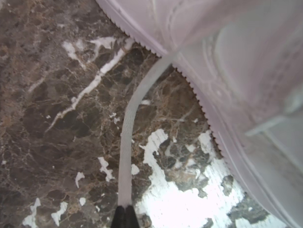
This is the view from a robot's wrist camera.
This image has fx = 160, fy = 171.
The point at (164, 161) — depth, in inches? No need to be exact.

approx. 5 inches

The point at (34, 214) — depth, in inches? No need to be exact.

approx. 5 inches

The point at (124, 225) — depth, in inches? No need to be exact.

approx. 3 inches

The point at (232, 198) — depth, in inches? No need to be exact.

approx. 6 inches

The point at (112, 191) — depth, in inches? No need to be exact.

approx. 5 inches

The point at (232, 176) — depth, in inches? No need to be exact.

approx. 6 inches

